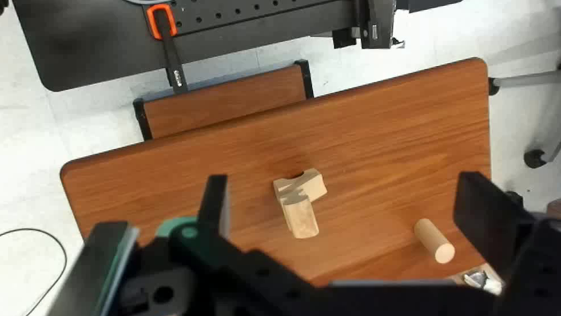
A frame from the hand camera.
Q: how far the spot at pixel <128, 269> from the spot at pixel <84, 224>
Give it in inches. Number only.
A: 19.0
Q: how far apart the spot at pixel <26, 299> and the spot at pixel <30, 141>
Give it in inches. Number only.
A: 20.9
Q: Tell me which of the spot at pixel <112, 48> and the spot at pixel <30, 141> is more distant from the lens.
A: spot at pixel <30, 141>
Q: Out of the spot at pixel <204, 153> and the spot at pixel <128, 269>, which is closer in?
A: spot at pixel <128, 269>
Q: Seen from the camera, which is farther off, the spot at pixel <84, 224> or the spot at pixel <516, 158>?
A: spot at pixel <516, 158>
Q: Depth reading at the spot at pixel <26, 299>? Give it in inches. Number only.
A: 52.9
